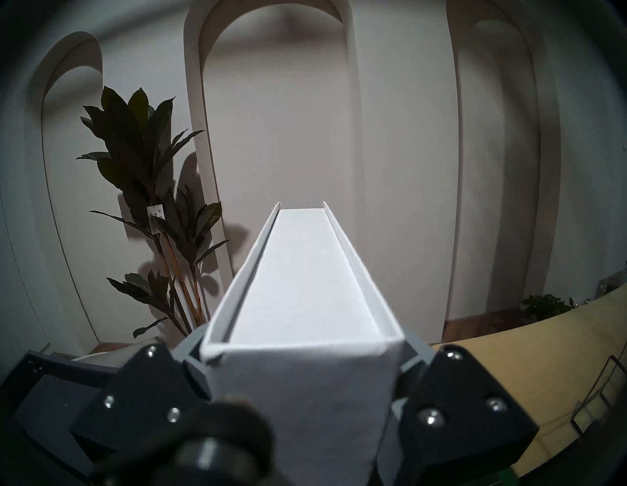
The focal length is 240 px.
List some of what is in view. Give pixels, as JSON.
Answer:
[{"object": "white book", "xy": [306, 306]}]

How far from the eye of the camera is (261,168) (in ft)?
4.309

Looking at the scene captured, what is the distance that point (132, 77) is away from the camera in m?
0.970

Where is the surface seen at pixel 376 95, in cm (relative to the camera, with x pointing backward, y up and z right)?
(-104.1, 67.8, 31.4)

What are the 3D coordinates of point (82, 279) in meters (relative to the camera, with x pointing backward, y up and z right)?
(-1.498, -0.280, -1.684)

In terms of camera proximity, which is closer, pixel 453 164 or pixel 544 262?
pixel 453 164

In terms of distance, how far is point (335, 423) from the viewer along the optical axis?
0.067 meters

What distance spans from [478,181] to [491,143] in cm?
24.9

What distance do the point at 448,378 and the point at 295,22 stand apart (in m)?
1.579

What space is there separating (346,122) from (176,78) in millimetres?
871

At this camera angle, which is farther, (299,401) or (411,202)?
(411,202)

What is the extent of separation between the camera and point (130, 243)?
1.230m

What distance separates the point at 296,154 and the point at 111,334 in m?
1.982

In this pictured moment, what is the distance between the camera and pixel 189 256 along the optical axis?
1134 mm

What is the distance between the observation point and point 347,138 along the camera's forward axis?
49.74 inches

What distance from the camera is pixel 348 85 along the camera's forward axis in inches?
46.62

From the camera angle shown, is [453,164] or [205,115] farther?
[205,115]

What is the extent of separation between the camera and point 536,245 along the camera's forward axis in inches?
55.62
